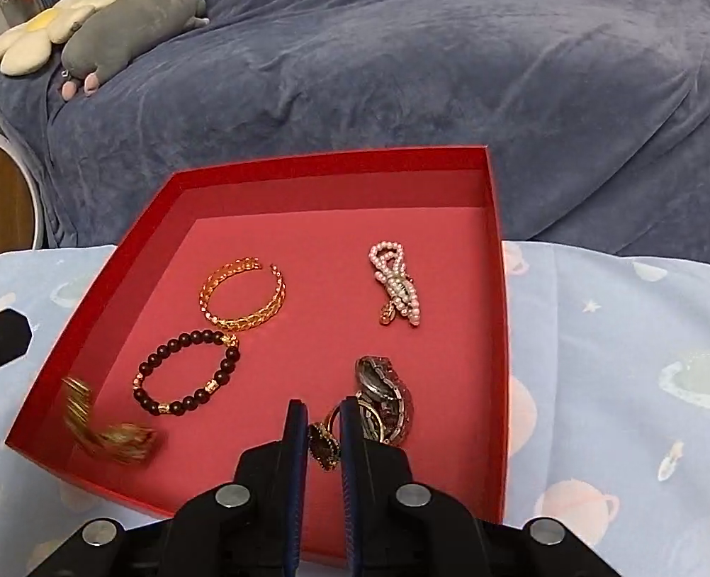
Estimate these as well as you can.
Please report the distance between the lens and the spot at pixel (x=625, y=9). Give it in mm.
~583 mm.

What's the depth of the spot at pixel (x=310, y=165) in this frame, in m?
~0.297 m.

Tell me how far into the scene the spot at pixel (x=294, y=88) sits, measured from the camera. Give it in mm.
~672 mm.

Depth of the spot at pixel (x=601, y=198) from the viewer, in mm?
~607 mm.

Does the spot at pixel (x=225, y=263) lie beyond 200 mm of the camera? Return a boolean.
True

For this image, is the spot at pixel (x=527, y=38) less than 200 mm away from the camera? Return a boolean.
False

